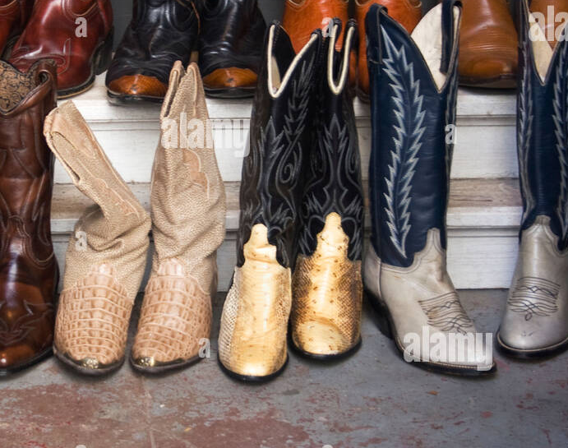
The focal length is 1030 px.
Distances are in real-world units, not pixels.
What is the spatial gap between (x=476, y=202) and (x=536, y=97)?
0.38 meters

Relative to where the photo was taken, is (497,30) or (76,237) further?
(497,30)

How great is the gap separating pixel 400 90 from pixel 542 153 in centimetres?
36

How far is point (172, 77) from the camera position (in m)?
2.29

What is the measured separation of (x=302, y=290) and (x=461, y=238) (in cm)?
51

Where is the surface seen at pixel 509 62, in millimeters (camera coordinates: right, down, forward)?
(588, -422, 2736)

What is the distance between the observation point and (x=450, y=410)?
2.17 m

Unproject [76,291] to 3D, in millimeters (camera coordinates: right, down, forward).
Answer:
(-464, 151, 2296)

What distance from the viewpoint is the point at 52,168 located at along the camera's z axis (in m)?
2.28

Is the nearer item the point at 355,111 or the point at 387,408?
the point at 387,408

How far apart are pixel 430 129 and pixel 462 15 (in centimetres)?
68

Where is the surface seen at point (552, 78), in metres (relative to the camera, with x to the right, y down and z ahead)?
(0.59, -0.32, 2.32)

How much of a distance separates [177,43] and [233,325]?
0.86 m

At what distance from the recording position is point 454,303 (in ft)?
7.83

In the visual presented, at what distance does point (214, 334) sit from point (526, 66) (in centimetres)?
94

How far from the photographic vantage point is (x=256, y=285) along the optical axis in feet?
7.35

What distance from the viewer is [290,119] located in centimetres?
220

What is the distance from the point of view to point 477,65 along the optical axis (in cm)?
274

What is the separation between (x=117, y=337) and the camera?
89.0 inches

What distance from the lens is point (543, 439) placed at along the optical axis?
2.07 metres

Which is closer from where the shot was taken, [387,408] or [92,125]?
[387,408]
